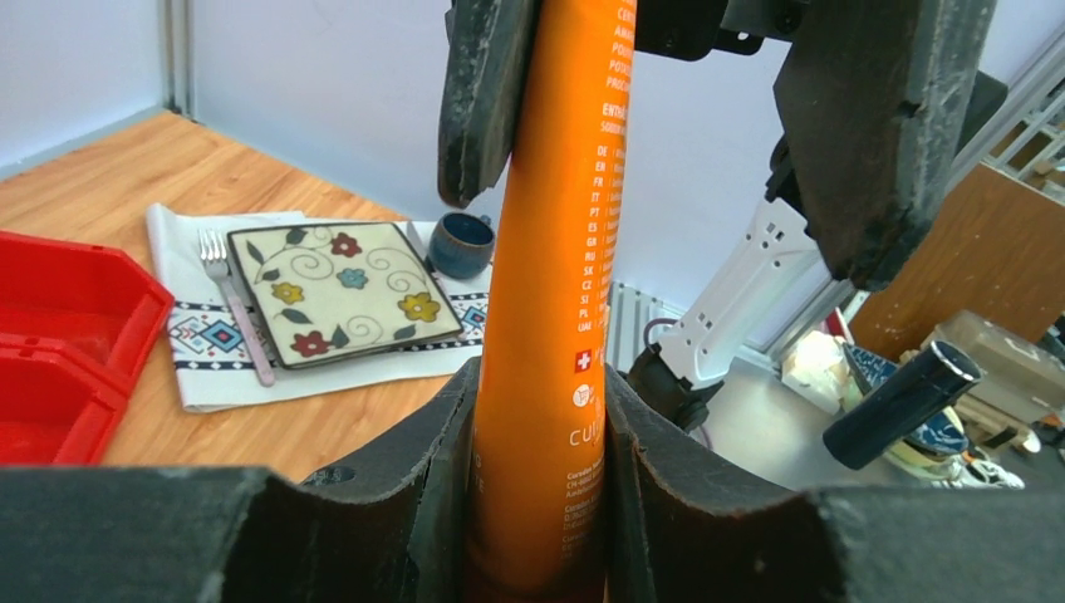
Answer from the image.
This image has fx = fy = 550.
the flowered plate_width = 21 centimeters
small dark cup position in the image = 457,246
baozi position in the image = No baozi in this image
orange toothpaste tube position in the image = 551,251
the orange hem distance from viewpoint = No orange hem visible
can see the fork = Yes
